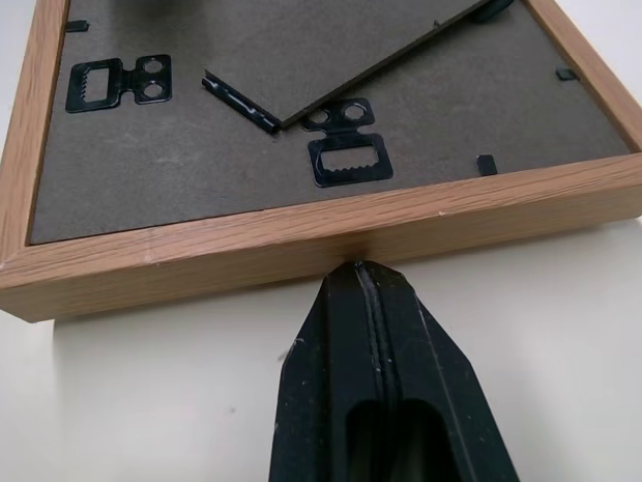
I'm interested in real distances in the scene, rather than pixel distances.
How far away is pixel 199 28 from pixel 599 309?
14.1cm

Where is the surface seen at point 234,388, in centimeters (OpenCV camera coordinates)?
(-2.0, 3.5, 9.6)

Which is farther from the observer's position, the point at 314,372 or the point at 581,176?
the point at 581,176

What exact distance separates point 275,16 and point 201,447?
12.3cm

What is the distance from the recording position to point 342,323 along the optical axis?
6.9cm

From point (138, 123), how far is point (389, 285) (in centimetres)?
7.6

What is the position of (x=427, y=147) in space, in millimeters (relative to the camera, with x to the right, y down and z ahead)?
(27, -24, 104)

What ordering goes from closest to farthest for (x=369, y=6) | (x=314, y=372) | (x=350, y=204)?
1. (x=314, y=372)
2. (x=350, y=204)
3. (x=369, y=6)

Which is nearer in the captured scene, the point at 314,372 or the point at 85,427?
the point at 314,372

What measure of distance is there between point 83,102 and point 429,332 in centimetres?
10.5

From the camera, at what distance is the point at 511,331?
0.105m

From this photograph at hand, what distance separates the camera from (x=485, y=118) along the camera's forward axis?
10.8 cm

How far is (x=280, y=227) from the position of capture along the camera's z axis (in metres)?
0.086

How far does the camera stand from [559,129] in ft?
0.351

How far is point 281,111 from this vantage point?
105 millimetres

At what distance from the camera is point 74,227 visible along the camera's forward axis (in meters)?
0.087

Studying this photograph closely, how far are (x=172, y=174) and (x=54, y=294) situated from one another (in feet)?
0.118

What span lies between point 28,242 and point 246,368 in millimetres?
55

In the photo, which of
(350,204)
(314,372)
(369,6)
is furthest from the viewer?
(369,6)

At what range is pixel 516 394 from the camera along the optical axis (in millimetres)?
97

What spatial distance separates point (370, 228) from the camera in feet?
0.284

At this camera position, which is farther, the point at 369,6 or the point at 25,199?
the point at 369,6

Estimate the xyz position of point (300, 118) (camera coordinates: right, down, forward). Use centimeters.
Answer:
(-0.5, -3.3, 10.8)
